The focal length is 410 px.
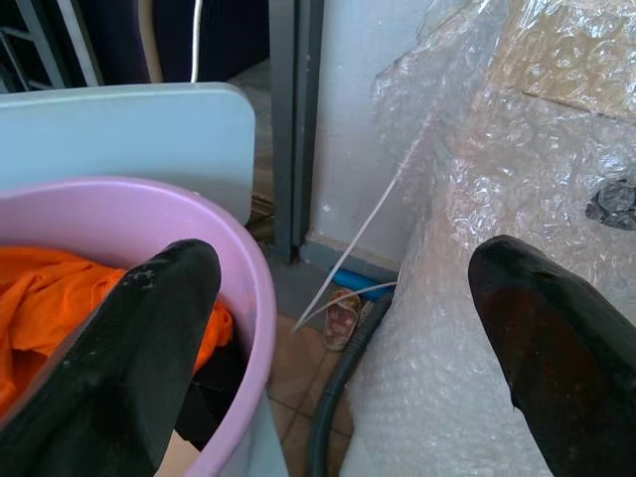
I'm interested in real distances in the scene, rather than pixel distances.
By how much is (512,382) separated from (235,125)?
410 millimetres

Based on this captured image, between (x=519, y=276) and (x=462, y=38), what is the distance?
11.3 cm

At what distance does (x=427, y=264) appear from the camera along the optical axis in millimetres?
210

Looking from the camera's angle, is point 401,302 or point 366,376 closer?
point 401,302

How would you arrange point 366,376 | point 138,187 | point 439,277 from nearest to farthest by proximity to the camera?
1. point 439,277
2. point 366,376
3. point 138,187

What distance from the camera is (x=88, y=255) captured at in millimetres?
402

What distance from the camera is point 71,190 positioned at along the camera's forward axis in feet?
1.222

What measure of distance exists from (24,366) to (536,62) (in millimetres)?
392

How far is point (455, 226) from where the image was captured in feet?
0.603

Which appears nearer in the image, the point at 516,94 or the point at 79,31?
the point at 516,94

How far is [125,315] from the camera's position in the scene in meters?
0.064

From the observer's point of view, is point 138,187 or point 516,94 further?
point 138,187

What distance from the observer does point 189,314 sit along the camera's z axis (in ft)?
0.277

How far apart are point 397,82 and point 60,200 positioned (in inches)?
13.26

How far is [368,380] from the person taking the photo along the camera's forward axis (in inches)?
12.48

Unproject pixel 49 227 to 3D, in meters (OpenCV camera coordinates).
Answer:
(-0.254, -0.010, 0.377)

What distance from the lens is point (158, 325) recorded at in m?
0.068

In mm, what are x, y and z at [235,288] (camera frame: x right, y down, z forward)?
(-75, 45, 355)

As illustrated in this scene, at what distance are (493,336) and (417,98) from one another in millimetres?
121

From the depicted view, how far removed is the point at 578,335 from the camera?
6.3 cm

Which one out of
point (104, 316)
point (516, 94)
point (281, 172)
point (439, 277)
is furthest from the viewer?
point (281, 172)

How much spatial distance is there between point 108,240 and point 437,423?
1.115 feet

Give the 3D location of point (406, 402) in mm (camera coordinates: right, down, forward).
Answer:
(56, 106, 259)
